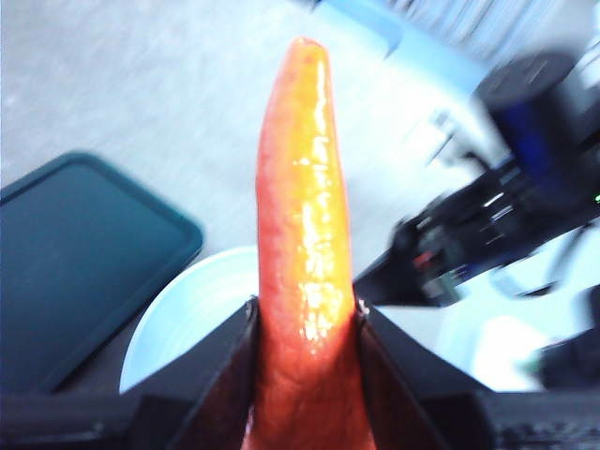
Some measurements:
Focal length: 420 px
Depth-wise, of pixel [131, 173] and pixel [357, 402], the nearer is pixel [357, 402].
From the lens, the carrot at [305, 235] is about 11.8 cm away.
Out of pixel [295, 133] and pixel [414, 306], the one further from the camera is pixel [414, 306].
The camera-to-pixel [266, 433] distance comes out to 10.9 cm.
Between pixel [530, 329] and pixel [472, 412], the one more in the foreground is pixel [472, 412].
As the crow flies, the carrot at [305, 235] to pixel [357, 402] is 4.7 cm.
